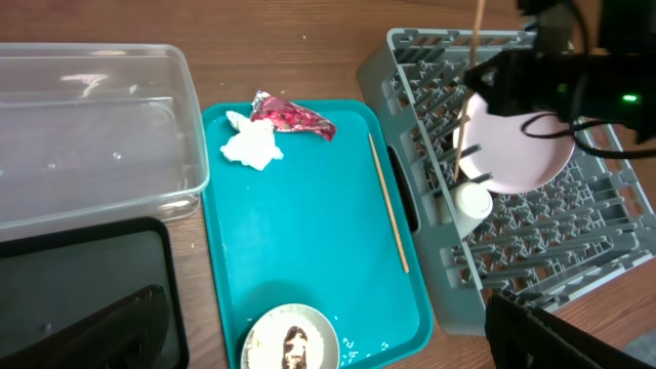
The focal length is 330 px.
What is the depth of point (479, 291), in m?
0.455
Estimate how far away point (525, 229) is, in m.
0.614
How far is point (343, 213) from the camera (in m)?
0.522
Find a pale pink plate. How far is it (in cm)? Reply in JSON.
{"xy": [523, 159], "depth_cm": 53.5}
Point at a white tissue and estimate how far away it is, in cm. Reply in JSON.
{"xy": [251, 149], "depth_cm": 47.0}
